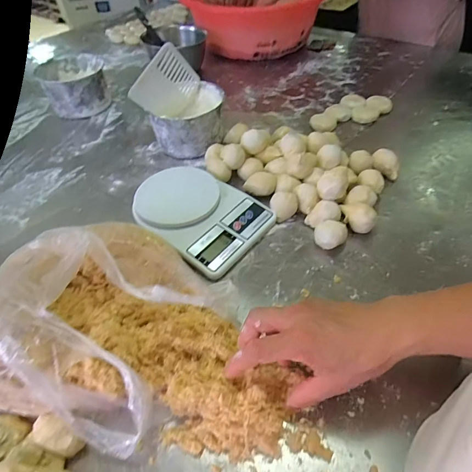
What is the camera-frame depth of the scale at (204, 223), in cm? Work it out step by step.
Edges: (150, 176), (247, 252)
Actual size parallel to the image plane ~ 19.7 cm
Size in pixels = sqrt((247 - 150)**2 + (252 - 176)**2) = 123 px
Focal length ~ 330 px
Depth = focal length * actual size / size in pixels = 330 * 19.7 / 123 = 52.9 cm
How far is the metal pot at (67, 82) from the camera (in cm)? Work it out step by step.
Edges: (37, 80), (106, 80)
Actual size parallel to the image plane ~ 16.6 cm
Size in pixels = 106 - 37 = 69 px
Depth = focal length * actual size / size in pixels = 330 * 16.6 / 69 = 79.4 cm
